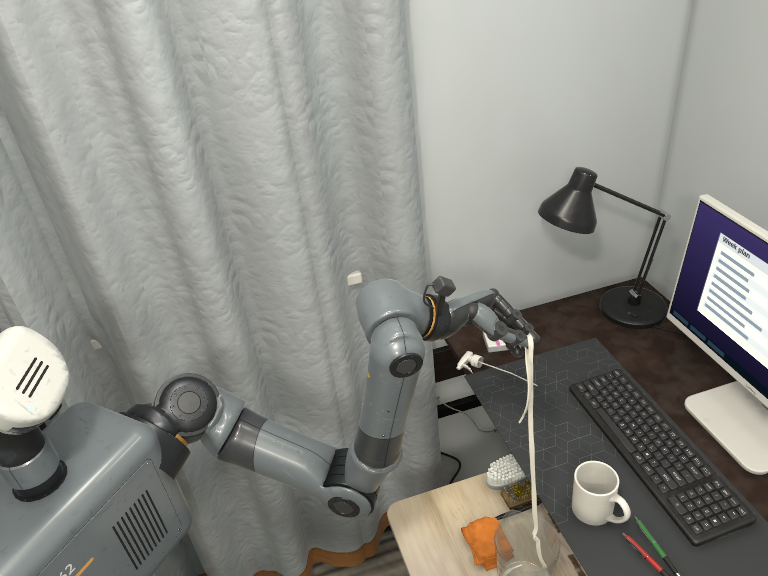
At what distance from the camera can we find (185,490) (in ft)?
5.180

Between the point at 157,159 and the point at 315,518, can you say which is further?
the point at 315,518

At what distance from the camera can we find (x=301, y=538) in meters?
1.877

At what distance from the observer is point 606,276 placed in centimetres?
185.7

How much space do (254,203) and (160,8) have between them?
37.2 cm

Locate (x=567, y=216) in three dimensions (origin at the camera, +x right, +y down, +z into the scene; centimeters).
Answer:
(40.4, -15.8, 147.3)

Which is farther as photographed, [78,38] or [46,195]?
[46,195]

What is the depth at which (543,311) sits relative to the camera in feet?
5.897

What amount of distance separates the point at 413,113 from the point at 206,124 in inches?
15.76

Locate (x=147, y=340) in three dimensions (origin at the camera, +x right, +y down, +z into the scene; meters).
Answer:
(-0.476, 0.106, 1.346)

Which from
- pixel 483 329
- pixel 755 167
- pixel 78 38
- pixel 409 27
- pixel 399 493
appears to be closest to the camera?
pixel 483 329

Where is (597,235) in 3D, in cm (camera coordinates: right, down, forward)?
(56.3, -13.9, 176.4)

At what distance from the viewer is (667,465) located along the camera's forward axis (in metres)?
1.330

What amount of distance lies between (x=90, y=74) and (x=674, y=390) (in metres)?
1.353

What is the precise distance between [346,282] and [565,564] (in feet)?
2.448

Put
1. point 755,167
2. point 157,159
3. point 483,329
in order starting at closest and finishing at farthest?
point 483,329
point 157,159
point 755,167

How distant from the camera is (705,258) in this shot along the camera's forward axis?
140.2 cm

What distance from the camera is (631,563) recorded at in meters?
1.193

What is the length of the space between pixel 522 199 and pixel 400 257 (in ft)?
1.227

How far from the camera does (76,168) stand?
111.7cm

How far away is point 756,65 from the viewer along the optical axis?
135.2 cm

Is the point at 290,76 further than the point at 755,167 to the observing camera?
No

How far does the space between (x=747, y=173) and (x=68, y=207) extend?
1.363 metres
